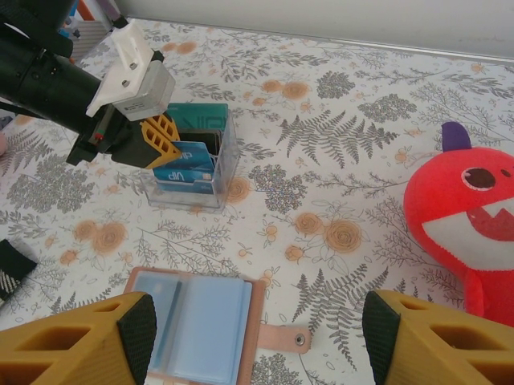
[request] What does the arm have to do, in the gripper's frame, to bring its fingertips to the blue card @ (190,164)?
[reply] Left by 0.081 meters / down by 0.067 meters / forward by 0.287 meters
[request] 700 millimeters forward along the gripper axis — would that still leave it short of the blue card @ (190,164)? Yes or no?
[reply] No
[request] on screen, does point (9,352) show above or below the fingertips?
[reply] Below
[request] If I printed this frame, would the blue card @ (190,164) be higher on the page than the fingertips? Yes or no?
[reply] Yes
